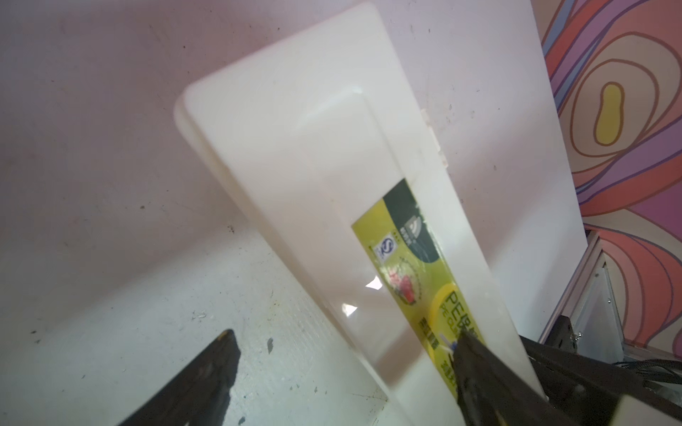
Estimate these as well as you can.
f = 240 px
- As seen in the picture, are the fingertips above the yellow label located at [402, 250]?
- No.
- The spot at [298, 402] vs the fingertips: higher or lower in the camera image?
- Lower.
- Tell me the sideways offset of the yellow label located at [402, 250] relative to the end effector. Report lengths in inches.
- Right 1.0 inches.
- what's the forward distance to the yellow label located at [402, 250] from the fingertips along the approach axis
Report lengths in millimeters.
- 18 millimeters.
